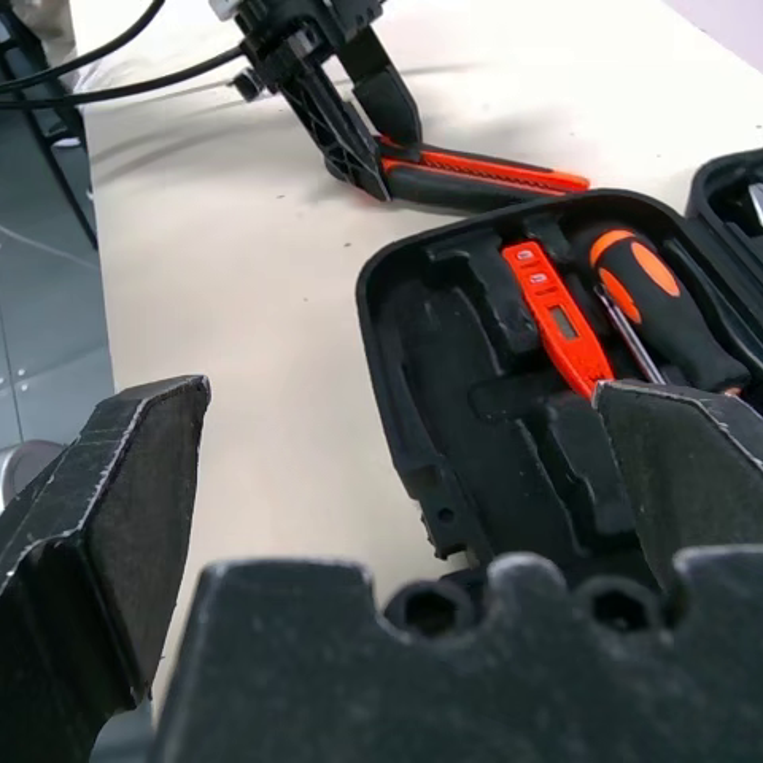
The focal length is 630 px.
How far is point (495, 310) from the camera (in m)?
0.246
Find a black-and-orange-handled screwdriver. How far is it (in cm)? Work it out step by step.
Location: (646, 290)
Endpoints: (638, 331), (689, 293)
Span in pixels = sqrt((689 - 638)**2 + (331 - 293)**2) = 64 px
Real span ~ 2.4 cm
Depth = focal length * real span / span in pixels = 630 * 2.4 / 64 = 23.6 cm
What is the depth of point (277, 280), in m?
0.294
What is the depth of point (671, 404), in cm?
8.0
